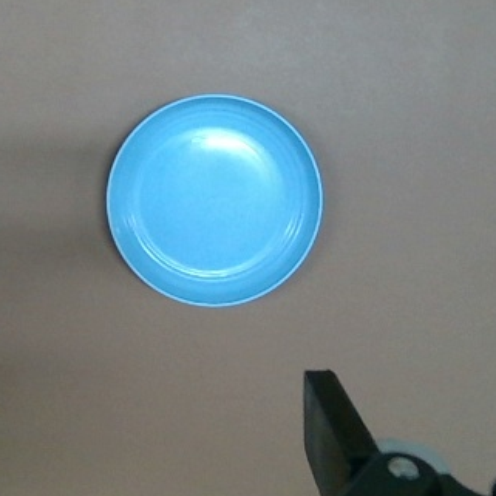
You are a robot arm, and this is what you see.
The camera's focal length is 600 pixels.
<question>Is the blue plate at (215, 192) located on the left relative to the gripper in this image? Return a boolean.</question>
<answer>false</answer>
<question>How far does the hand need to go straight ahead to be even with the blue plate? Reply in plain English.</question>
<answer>In the pointing direction, the distance still to close between the jaws and the blue plate is 15.9 inches.</answer>
